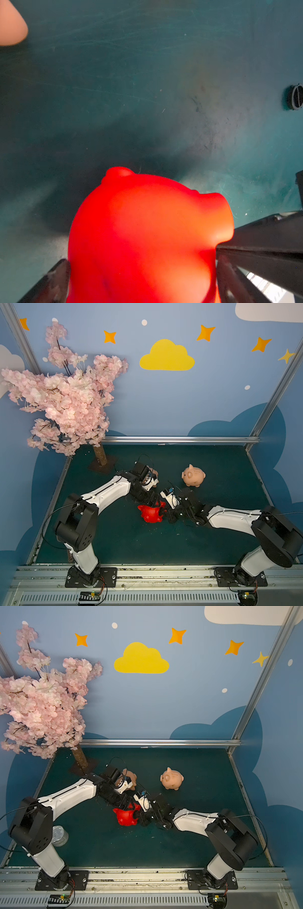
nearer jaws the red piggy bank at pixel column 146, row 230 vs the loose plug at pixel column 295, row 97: The red piggy bank.
